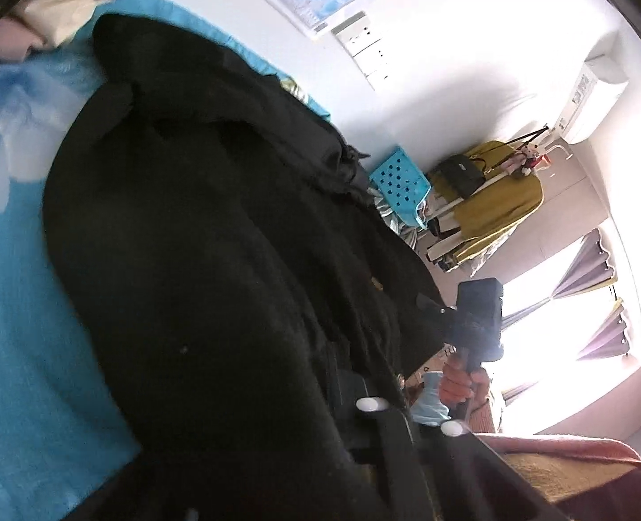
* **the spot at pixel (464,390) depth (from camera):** 0.327m.
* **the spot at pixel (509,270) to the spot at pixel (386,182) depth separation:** 0.837m.
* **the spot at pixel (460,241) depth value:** 1.102m.
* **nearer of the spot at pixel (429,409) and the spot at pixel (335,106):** The spot at pixel (335,106).
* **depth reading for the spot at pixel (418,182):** 0.889m.
